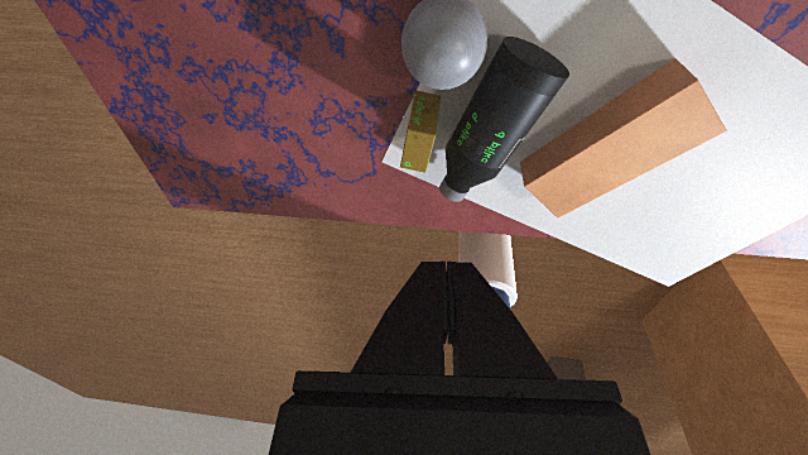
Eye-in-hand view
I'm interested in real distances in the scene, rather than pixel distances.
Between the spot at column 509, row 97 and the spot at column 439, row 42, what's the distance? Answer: 70 mm.
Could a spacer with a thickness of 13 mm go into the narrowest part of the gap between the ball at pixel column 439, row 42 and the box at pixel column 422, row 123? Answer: Yes.
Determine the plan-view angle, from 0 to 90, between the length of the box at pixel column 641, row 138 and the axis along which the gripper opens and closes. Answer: 47°.
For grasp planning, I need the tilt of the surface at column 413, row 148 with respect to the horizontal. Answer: 0°.
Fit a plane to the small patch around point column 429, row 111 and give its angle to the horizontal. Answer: 90°.
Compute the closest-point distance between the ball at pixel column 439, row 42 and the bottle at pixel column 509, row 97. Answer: 9 mm.
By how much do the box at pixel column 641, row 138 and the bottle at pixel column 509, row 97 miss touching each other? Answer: 28 mm.
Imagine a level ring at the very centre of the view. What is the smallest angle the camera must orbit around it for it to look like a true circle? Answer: 47°.
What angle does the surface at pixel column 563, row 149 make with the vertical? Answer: 0°.
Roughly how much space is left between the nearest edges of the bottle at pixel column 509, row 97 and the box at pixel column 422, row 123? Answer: 16 mm.
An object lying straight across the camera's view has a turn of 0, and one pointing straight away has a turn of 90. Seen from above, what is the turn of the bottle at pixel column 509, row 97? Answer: 70°.
